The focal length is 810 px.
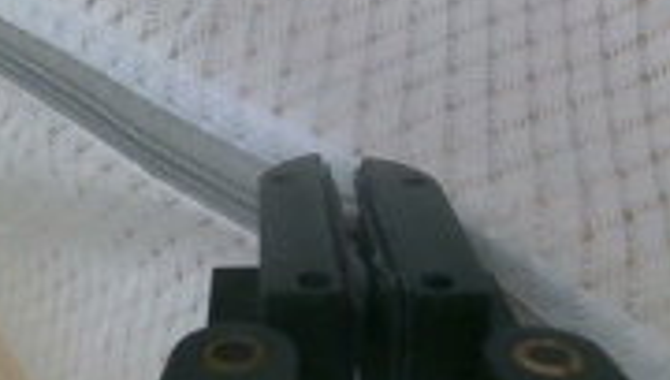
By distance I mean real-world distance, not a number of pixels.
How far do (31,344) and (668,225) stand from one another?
14.3 cm

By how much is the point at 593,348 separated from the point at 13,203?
14.1 centimetres

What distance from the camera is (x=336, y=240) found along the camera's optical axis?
8.3 centimetres

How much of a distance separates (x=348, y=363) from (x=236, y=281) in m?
0.016

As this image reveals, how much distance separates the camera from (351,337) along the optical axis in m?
0.076

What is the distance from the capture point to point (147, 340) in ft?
0.554

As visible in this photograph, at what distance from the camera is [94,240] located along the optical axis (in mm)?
171

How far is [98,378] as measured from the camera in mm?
178

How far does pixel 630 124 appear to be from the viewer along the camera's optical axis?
0.492ft

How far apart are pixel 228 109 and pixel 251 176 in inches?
0.48

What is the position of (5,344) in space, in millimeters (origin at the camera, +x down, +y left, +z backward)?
(40, 86, -205)

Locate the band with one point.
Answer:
(42, 83)

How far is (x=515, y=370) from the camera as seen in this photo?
0.220 feet

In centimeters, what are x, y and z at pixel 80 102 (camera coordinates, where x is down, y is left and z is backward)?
(-1.5, 4.3, -13.4)

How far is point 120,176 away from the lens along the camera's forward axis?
157mm

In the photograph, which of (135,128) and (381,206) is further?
(135,128)

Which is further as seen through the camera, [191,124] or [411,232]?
[191,124]

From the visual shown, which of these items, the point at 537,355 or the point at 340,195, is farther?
the point at 340,195
